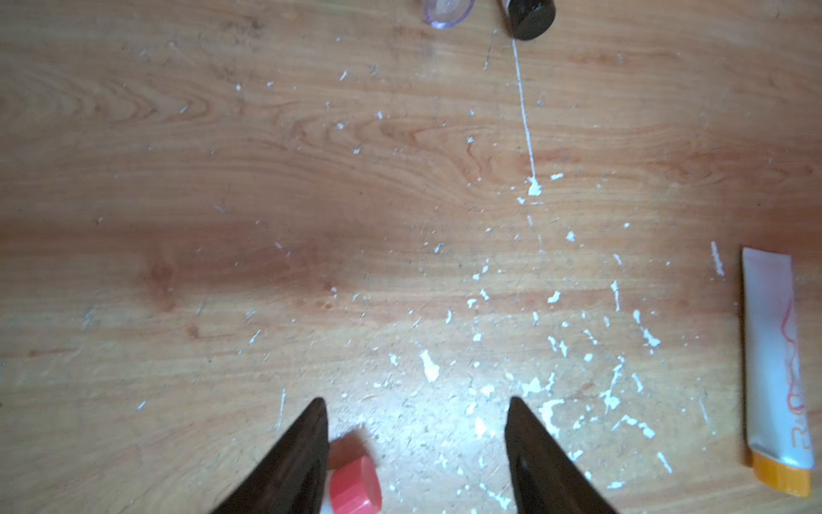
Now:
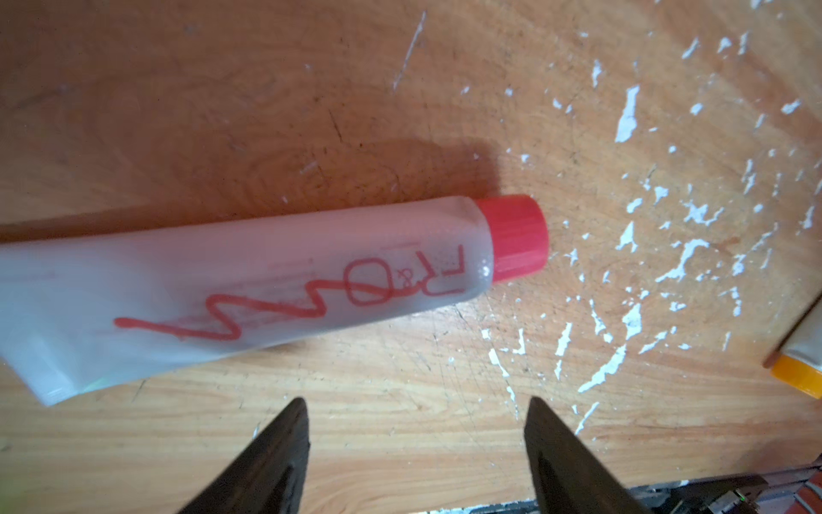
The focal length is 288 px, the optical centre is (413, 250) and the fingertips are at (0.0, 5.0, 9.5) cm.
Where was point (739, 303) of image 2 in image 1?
[644, 425]
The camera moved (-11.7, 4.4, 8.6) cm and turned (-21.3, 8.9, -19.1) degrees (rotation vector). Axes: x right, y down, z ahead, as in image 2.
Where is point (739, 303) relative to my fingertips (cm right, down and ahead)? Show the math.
Match in image 1: (644, 425)
Lens distortion: small
With the camera's turn undone = (644, 425) rotated by (21.3, -8.9, 19.1) degrees = (514, 336)
Parallax in x = 514 - 739 = -225 px
Pixels from centre = 514 - 413 = 101 px
Depth = (focal length × move right - pixels from centre × move ahead) / parallax = (288 × (-11.7) - 101 × 8.6) / (-225) = (-3369.6 - 868.6) / (-225) = -4238.2 / (-225) = 18.8 cm
Right of the camera ≈ 21.4 cm
Down from the camera ≈ 3.3 cm
Offset = (right, down, depth) - fingertips = (21.4, 3.3, 18.8) - (0.0, 5.0, 9.5) = (21.4, -1.7, 9.3) cm
Between the fingers? no
